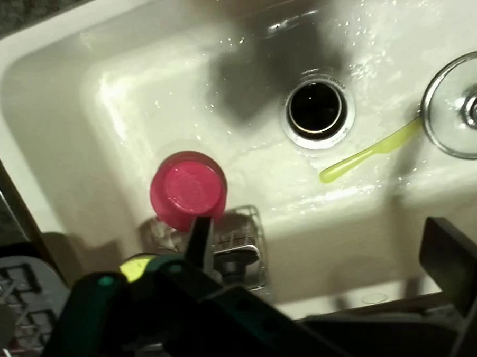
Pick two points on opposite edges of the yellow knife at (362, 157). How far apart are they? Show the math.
Actual size ≈ 16.9 cm
Endpoints: (320, 181), (421, 124)
Size in pixels = √((421 - 320)² + (181 - 124)²) = 116 px
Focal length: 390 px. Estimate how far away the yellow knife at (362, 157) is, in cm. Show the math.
Distance from the camera = focal length × actual size / size in pixels = 390 × 16.9 / 116 = 56.8 cm
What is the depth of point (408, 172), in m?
0.597
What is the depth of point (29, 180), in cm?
45.1
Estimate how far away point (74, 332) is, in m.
0.088
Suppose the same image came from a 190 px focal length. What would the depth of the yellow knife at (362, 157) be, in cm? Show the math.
Distance from the camera = focal length × actual size / size in pixels = 190 × 16.9 / 116 = 27.7 cm
